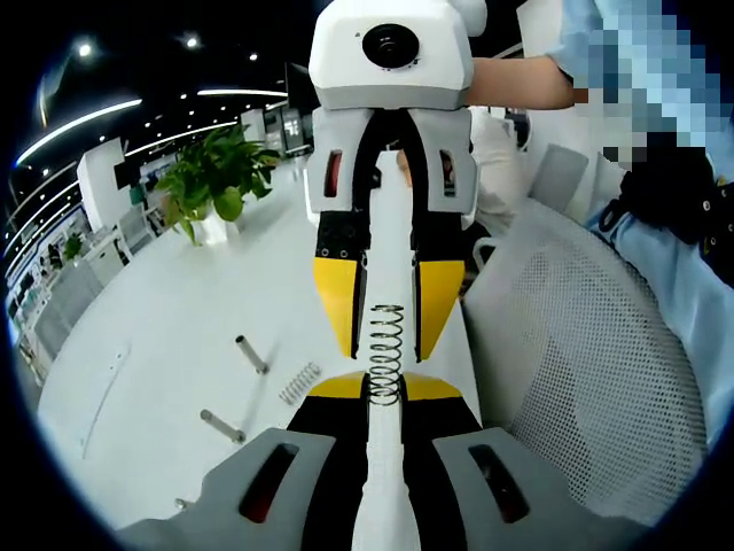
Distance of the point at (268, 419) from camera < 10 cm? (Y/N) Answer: N.
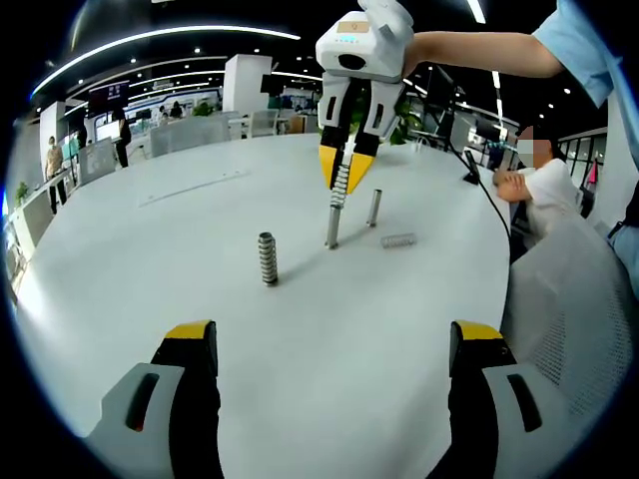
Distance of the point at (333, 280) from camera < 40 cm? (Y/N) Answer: Y.
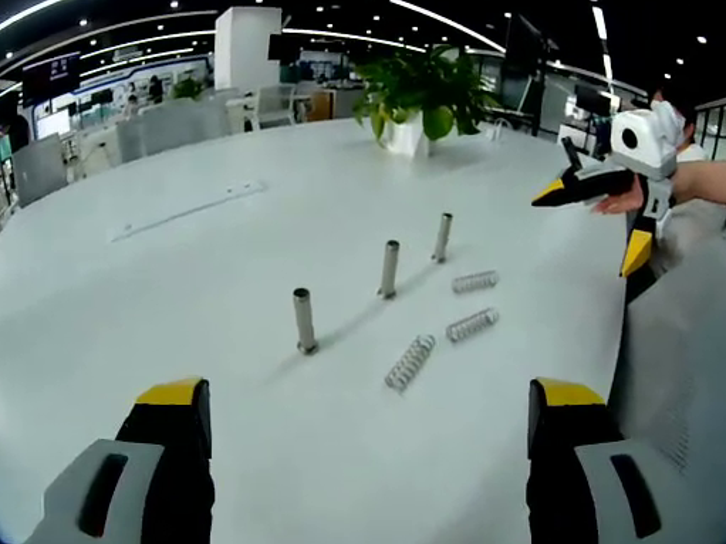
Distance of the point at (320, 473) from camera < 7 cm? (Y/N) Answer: N.
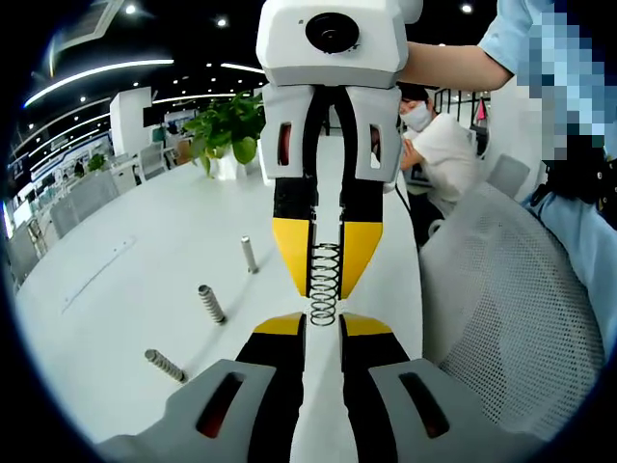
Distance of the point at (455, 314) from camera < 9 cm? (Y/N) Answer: N.
